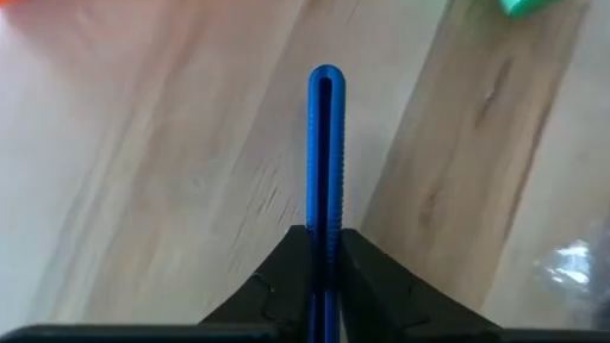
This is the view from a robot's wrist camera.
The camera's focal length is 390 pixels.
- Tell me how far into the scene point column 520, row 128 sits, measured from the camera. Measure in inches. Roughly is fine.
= 5
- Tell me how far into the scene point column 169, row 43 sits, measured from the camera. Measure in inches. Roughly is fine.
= 5
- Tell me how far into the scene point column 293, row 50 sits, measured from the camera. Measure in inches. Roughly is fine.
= 5
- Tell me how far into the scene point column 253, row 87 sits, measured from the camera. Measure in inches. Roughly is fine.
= 5
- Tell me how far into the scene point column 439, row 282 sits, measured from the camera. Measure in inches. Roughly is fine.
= 5
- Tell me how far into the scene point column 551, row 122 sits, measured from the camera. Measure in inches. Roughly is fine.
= 5
